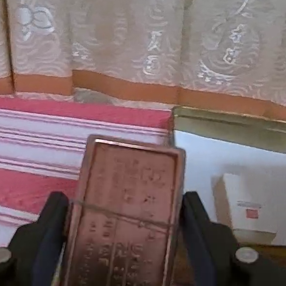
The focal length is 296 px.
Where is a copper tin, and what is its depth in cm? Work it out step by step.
Location: (125, 229)
Edge pixels: (69, 222), (177, 239)
Apparent size = √((177 − 69)² + (239 − 222)²) = 109 px
Physical size ≈ 4.0 cm
Depth = focal length × physical size ÷ apparent size = 296 × 4.0 ÷ 109 = 10.9 cm
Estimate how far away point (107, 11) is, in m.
0.377
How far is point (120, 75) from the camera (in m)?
0.421
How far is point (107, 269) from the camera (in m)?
0.096
